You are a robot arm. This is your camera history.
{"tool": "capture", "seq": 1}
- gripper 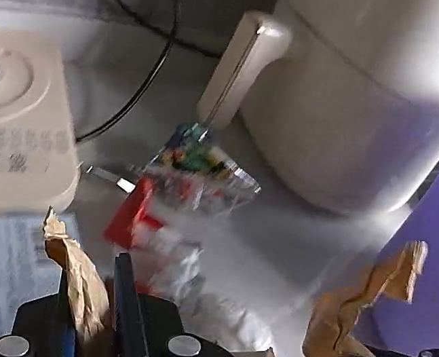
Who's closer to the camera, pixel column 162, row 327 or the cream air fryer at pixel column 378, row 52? Pixel column 162, row 327
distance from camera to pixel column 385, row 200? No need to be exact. 39 centimetres
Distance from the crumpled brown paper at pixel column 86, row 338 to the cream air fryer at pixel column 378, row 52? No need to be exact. 29 centimetres
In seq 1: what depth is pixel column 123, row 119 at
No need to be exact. 37 centimetres
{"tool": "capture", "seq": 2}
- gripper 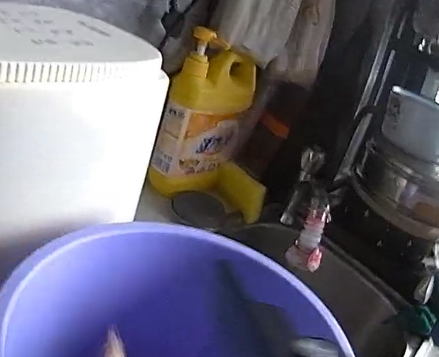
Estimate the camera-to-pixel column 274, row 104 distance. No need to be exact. 73 centimetres
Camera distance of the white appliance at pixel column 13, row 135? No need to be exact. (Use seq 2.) 20 centimetres
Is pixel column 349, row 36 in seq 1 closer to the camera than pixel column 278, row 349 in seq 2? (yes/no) No
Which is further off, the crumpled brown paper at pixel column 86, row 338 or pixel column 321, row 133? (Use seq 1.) Pixel column 321, row 133
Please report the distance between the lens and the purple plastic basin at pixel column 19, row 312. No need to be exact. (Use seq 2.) 17 centimetres
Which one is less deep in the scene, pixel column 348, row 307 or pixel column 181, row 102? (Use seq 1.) Pixel column 348, row 307
